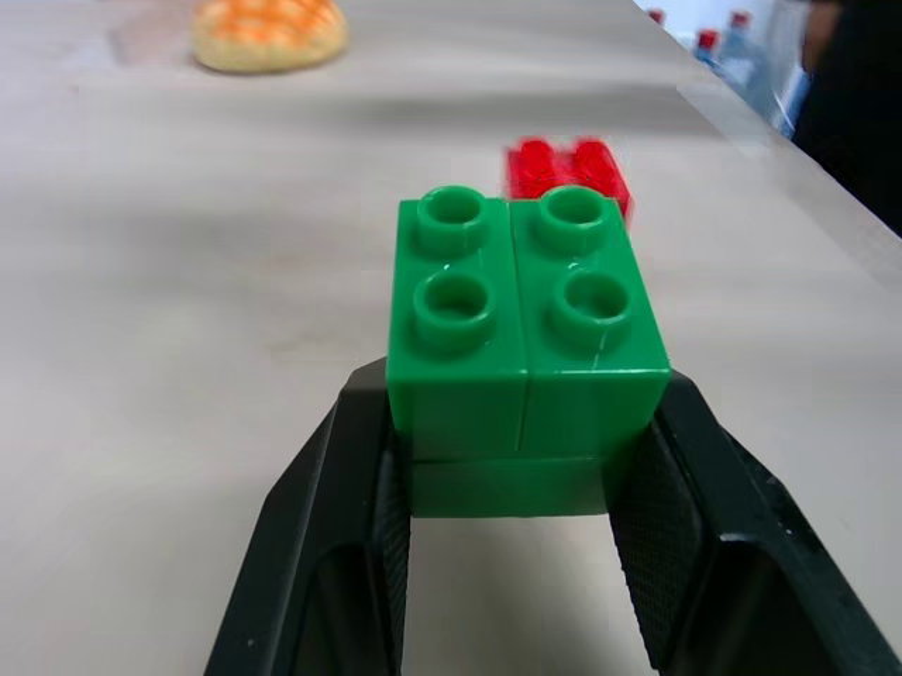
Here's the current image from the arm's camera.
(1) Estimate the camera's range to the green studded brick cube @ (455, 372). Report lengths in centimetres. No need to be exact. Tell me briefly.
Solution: The green studded brick cube @ (455, 372) appears at a camera distance of 6 cm.
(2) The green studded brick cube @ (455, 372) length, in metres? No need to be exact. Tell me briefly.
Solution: In real life, the green studded brick cube @ (455, 372) is about 0.04 m long.
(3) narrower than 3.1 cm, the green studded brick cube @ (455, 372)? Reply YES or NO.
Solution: YES
